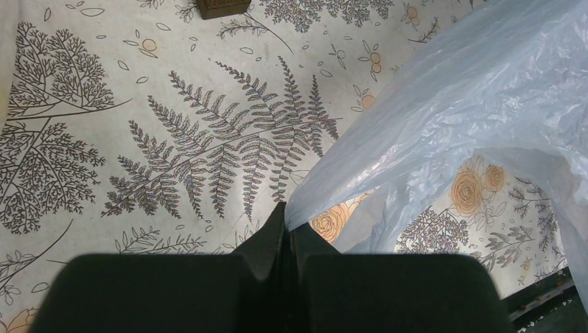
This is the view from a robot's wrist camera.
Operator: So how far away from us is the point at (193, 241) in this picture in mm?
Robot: about 188 mm
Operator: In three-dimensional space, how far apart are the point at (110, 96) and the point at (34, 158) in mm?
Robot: about 49 mm
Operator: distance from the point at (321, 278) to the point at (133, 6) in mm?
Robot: about 204 mm
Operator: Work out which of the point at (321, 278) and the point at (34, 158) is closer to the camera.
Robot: the point at (321, 278)
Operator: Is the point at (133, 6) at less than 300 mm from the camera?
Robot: yes
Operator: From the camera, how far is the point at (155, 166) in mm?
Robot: about 182 mm
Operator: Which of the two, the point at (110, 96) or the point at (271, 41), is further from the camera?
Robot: the point at (271, 41)
